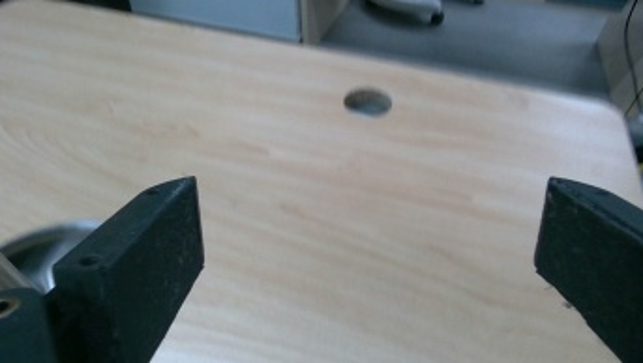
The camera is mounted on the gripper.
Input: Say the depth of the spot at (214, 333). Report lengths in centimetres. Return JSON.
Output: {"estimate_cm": 25.3}
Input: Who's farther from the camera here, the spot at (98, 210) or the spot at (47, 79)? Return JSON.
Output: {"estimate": "spot at (47, 79)"}
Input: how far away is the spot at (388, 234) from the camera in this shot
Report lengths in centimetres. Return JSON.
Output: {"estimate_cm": 30.1}
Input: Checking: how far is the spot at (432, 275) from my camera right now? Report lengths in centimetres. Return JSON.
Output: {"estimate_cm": 27.7}
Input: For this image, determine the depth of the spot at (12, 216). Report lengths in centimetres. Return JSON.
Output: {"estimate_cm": 31.8}
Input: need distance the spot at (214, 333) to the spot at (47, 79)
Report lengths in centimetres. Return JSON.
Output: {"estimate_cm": 36.5}
